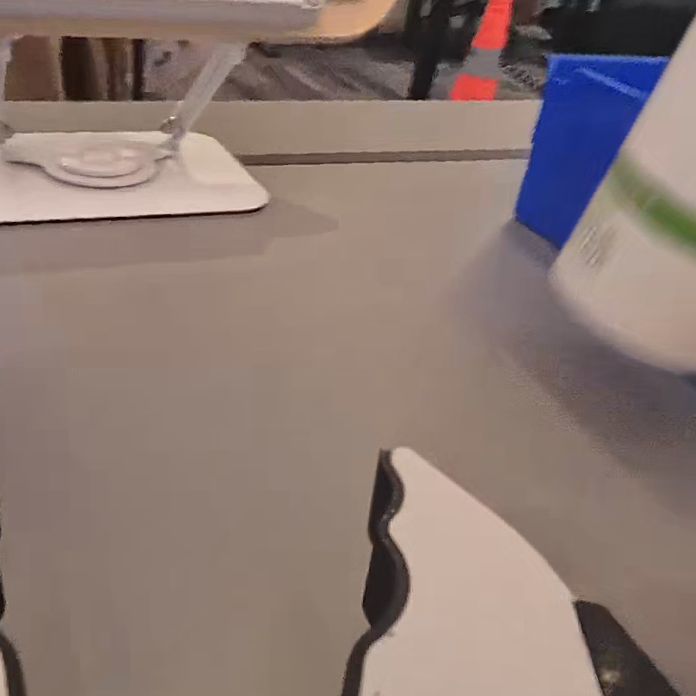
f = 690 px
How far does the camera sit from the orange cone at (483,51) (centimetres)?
Approximately 196.8 cm
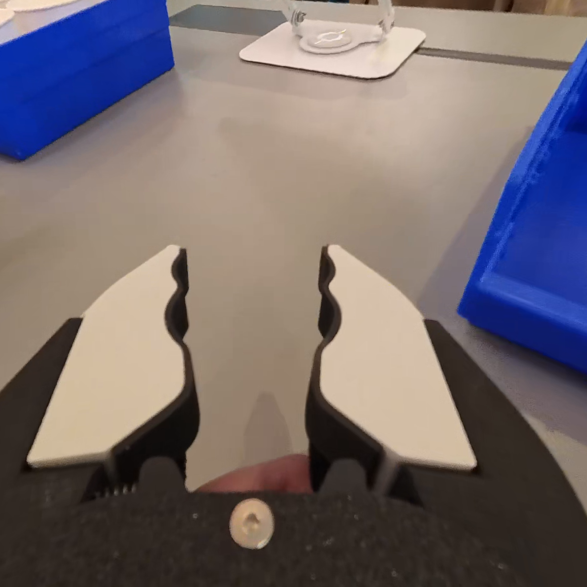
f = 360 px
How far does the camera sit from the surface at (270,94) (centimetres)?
Approximately 42.3 cm
